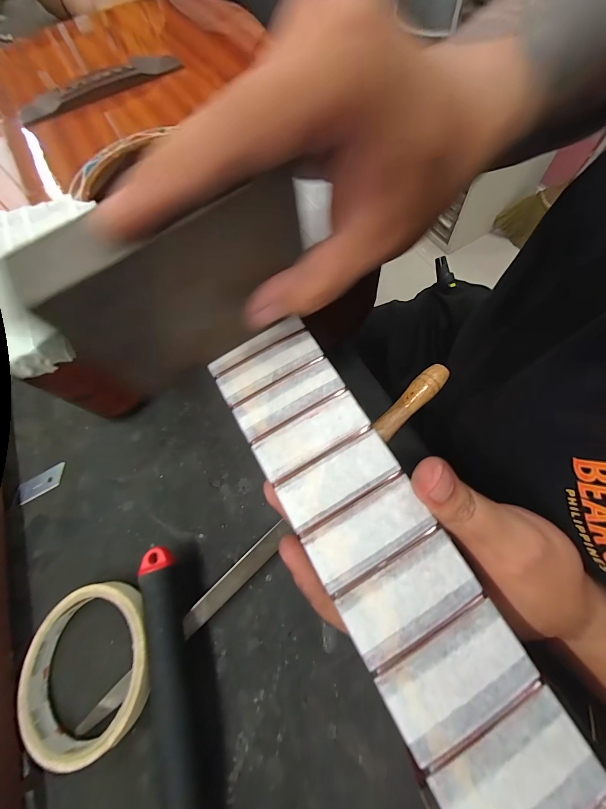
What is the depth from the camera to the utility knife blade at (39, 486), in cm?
25.6
